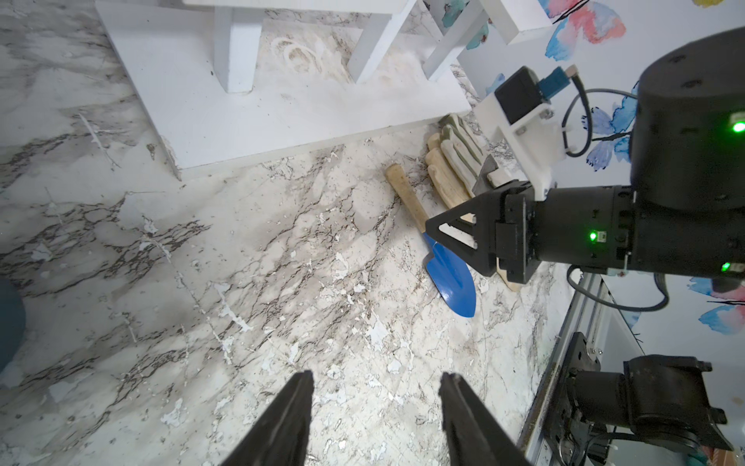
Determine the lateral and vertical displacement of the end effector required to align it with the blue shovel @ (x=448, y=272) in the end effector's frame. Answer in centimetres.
9.4 right, 10.3 down
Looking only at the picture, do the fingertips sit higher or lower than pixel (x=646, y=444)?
higher
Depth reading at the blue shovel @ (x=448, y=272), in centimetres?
33.8
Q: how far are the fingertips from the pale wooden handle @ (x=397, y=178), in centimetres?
26.6
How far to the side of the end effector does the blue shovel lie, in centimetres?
9.4 right
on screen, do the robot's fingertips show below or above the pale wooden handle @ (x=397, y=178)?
below
